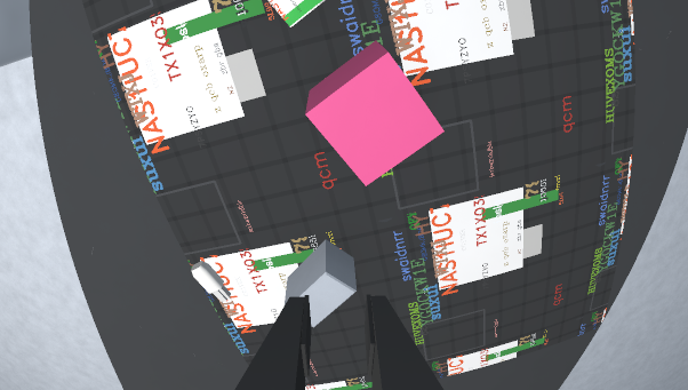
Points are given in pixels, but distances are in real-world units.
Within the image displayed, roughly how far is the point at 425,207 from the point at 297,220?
110 mm

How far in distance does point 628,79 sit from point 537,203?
144 mm

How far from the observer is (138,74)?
277 mm

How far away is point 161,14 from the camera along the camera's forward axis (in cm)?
25.7

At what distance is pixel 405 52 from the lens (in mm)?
280

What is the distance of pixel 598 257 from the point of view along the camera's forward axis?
38.5 cm

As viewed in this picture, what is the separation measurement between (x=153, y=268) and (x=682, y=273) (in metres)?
2.099

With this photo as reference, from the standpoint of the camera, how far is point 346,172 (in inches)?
12.75

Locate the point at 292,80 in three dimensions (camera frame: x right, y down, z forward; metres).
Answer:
(-0.038, -0.084, 0.287)

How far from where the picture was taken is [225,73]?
282 mm

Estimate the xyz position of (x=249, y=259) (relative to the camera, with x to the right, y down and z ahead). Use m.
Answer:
(-0.086, 0.059, 0.362)

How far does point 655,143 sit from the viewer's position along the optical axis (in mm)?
323

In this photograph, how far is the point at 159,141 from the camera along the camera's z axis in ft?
0.998
